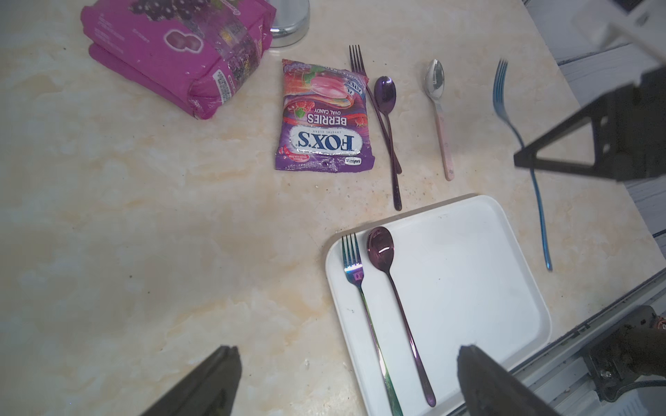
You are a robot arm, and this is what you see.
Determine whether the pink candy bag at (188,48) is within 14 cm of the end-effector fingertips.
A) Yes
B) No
B
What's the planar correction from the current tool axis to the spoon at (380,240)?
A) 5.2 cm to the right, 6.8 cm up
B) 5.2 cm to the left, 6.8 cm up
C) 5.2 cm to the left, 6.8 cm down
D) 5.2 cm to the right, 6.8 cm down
D
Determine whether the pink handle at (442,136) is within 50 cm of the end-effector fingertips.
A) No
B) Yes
B
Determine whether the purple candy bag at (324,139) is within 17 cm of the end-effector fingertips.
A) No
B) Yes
A
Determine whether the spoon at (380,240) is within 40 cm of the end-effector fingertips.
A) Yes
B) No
A
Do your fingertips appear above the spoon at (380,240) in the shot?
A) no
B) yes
A
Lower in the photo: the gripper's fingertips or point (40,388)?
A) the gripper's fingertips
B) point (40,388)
B
